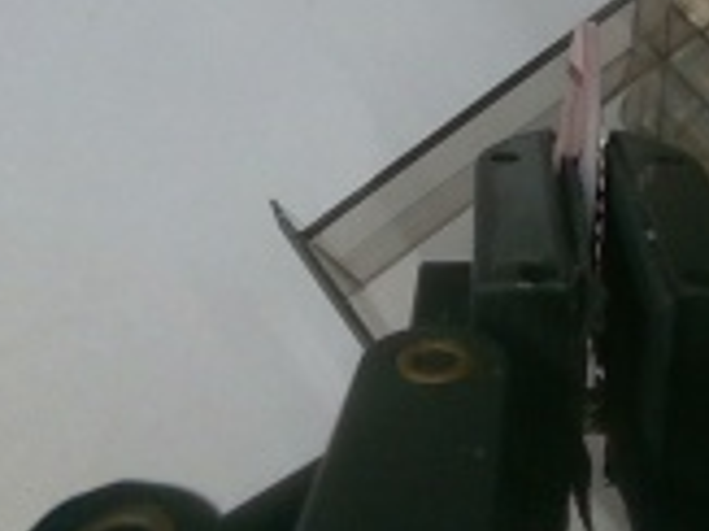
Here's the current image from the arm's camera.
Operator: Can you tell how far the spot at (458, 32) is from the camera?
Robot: Somewhere near 20.6 centimeters.
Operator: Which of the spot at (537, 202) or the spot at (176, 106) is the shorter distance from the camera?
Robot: Closer: the spot at (537, 202)
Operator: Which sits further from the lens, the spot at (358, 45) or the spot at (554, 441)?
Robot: The spot at (358, 45), it's more distant.
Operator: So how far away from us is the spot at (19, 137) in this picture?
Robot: Roughly 22.3 centimeters from the viewpoint.
